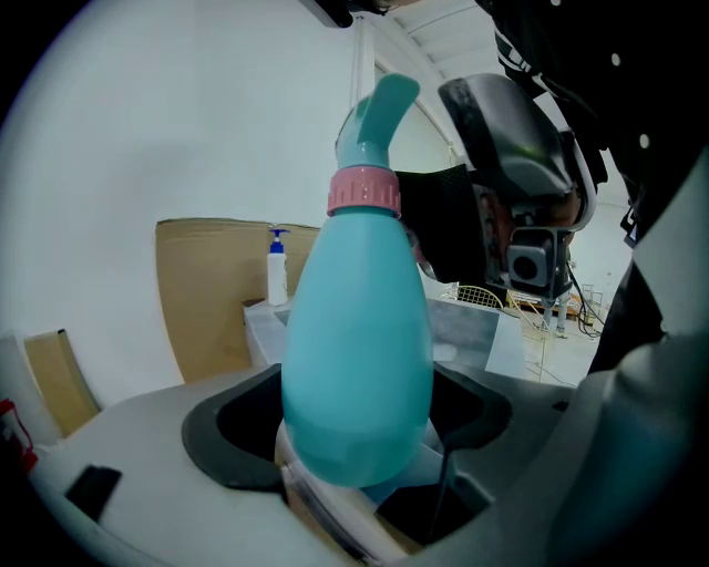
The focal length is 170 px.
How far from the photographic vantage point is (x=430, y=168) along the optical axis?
53.84 inches

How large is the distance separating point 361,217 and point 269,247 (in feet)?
1.39

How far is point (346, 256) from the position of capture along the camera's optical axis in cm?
6.9

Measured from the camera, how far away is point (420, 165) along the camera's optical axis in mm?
1225

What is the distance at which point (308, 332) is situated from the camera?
66 mm

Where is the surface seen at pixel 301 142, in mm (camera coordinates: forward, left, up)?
(446, 182, 461)

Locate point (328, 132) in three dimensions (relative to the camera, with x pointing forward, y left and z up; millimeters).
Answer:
(502, 107, 561)

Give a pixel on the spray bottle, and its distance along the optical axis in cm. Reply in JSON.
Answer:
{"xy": [356, 356], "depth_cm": 5.9}

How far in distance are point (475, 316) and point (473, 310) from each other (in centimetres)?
1.6

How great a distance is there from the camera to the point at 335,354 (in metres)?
0.06

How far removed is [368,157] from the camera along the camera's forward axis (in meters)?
0.08

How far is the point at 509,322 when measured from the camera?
279 millimetres

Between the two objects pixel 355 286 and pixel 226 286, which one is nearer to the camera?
pixel 355 286

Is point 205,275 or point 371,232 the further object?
point 205,275

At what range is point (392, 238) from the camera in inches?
2.88

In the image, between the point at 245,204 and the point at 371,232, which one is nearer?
the point at 371,232

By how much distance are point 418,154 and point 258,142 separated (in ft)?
4.43

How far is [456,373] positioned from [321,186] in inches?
24.18
